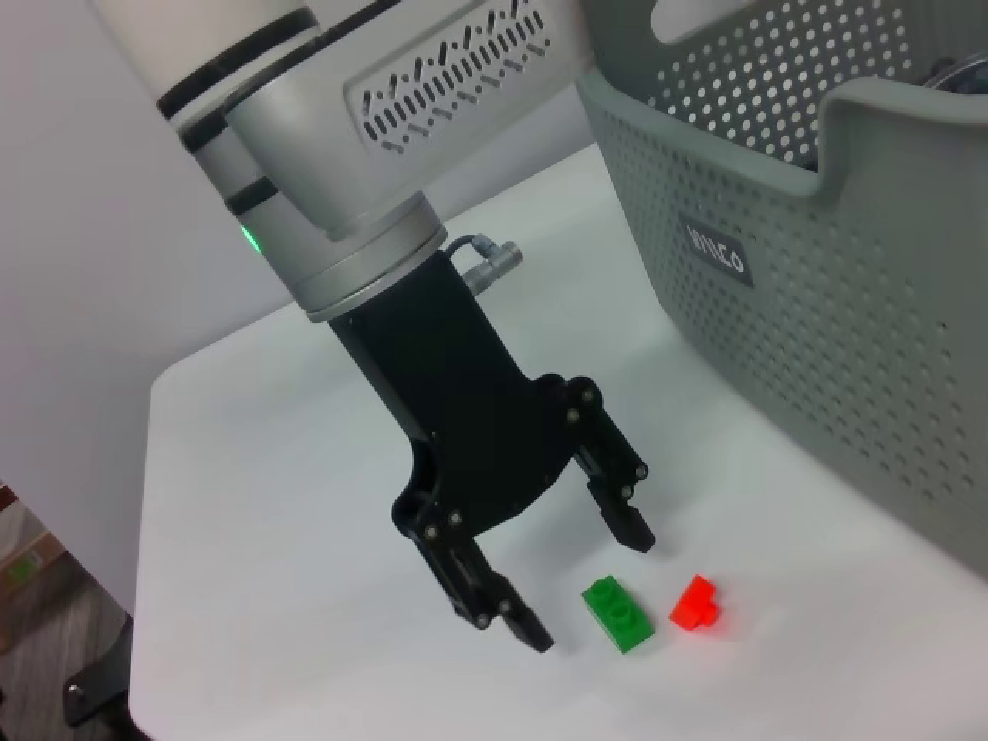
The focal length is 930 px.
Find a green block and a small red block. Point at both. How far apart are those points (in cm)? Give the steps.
Green block: at (612, 605), depth ≈ 38.3 cm
Small red block: at (695, 610), depth ≈ 36.1 cm
Gap in the image plane ≈ 3.0 cm
Depth gap = 38.3 - 36.1 = 2.2 cm
Straight-line distance = sqrt(gap in the image plane^2 + depth gap^2) = sqrt(3.0^2 + 2.2^2) = 3.7 cm
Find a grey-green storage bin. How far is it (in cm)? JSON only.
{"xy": [831, 289], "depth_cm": 30.8}
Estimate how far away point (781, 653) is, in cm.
34.5
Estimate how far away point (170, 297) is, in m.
0.761
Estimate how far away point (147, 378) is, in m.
0.791
